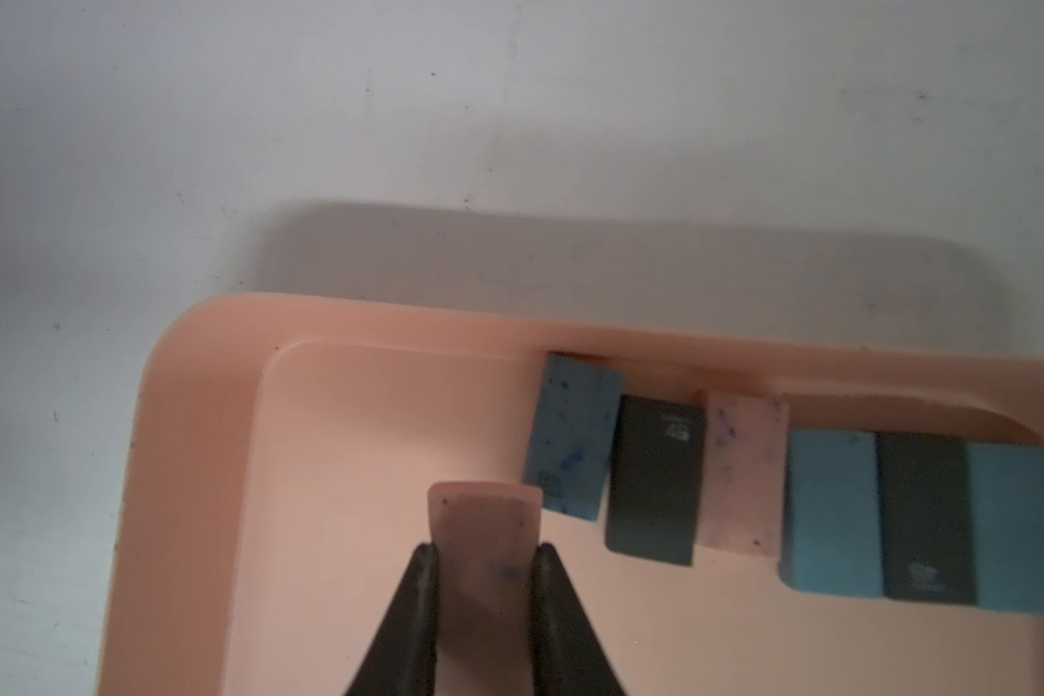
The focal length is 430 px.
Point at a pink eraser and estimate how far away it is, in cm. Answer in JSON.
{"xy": [745, 423], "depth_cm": 13.4}
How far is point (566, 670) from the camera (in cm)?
6.2
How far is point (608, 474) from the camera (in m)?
0.139
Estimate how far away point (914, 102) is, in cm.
15.0
